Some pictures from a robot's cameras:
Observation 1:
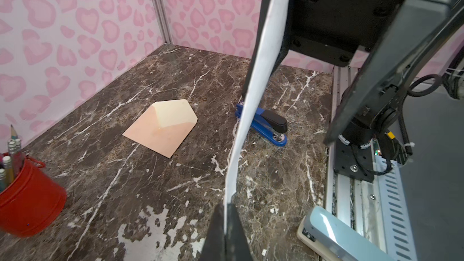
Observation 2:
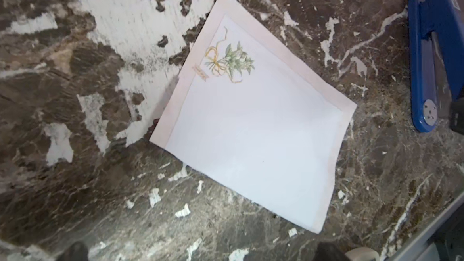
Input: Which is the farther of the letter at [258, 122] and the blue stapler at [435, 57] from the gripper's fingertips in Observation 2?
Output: blue stapler
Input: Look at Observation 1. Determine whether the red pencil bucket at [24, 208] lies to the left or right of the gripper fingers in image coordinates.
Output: left
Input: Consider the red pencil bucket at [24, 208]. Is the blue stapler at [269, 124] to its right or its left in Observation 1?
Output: right
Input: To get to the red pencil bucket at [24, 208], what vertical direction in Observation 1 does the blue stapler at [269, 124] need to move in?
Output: down
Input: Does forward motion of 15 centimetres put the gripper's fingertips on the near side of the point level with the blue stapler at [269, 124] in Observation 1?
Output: yes
